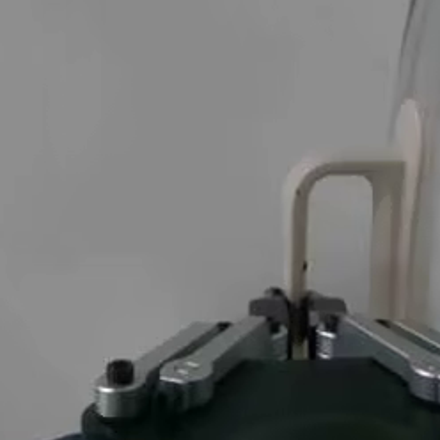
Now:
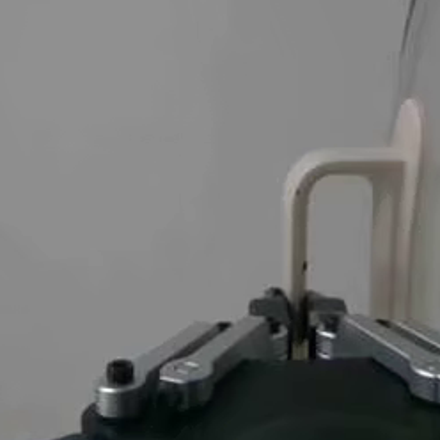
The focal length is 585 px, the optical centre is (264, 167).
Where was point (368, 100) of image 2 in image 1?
out of view
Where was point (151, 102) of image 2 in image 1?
out of view
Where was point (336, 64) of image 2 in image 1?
out of view
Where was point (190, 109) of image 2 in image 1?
out of view
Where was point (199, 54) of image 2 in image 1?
out of view
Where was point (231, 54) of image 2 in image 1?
out of view
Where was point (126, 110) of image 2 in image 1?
out of view
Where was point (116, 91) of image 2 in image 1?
out of view
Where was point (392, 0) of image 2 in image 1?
out of view
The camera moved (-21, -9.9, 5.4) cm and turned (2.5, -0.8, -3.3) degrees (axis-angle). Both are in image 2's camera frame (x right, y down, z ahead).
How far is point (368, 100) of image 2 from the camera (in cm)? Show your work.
Match in image 1: out of view, so can't triangulate
Estimated depth ≈ 54.7 cm
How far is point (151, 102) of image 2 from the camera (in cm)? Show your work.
Match in image 1: out of view, so can't triangulate
Estimated depth ≈ 55.9 cm
